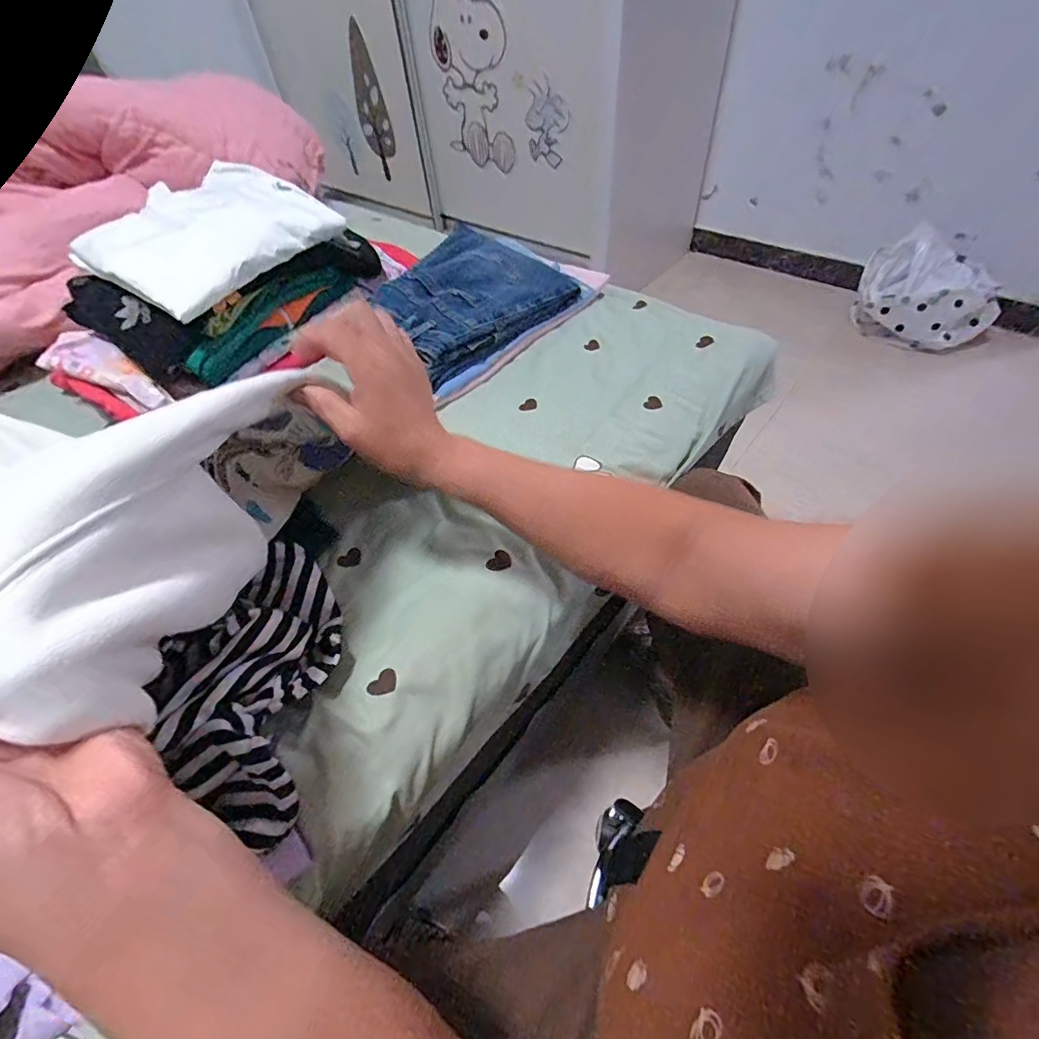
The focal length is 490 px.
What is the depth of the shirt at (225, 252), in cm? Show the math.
Opposite edges: (70, 259), (345, 221)
True size ≈ 38.1 cm
Apparent size = √((345 - 70)² + (259 - 221)²) = 278 px
Distance from the camera = focal length · true size / apparent size = 490 · 38.1 / 278 = 67.2 cm
